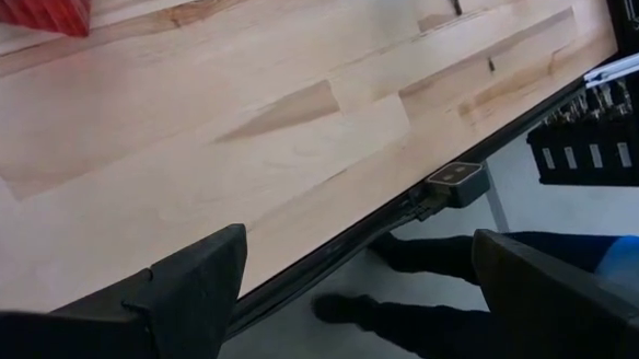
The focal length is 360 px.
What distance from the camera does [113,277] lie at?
261 millimetres

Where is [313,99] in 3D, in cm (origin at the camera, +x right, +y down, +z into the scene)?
(-0.5, -7.3, 32.4)

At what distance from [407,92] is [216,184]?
8.42 inches

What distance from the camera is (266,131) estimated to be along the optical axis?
306 millimetres

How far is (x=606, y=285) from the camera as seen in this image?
0.07 m

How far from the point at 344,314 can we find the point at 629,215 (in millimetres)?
2068

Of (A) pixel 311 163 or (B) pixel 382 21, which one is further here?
(B) pixel 382 21

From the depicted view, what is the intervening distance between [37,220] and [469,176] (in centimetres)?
34.6

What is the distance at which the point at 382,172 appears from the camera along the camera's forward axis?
1.167ft

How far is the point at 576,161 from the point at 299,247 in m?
0.61

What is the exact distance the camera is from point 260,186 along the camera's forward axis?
305 millimetres

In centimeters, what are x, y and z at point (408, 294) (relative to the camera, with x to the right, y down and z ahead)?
(36.2, 46.8, 141.8)

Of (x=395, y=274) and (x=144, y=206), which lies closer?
(x=144, y=206)

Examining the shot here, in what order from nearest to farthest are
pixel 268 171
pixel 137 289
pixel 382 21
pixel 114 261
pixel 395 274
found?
1. pixel 137 289
2. pixel 114 261
3. pixel 268 171
4. pixel 382 21
5. pixel 395 274

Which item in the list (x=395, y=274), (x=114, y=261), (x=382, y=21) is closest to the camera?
(x=114, y=261)

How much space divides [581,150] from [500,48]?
0.35 metres

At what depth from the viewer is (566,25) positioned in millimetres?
480

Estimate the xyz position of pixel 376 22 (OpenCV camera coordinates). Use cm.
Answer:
(5.7, -15.6, 35.1)

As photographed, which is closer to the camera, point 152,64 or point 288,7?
point 152,64

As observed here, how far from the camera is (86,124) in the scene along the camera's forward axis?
0.25m

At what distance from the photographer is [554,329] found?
0.239ft

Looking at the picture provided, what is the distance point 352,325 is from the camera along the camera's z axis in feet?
4.29

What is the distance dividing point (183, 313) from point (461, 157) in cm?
38.3
